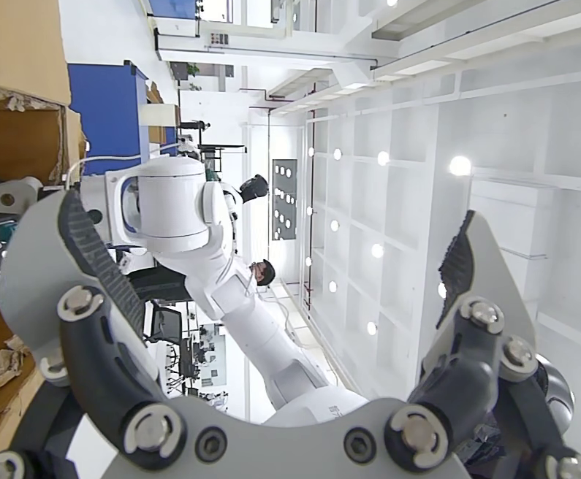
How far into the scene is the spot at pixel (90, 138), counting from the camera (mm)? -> The depth is 1092 mm.
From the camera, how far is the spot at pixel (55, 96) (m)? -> Close to 0.340 m.
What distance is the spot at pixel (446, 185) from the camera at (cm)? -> 702.0 cm from the camera.
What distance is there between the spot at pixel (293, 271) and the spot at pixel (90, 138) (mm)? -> Estimated: 9566 mm.
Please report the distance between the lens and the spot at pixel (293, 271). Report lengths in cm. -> 1054.3 cm from the camera.
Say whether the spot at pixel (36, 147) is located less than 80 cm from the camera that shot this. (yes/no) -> yes
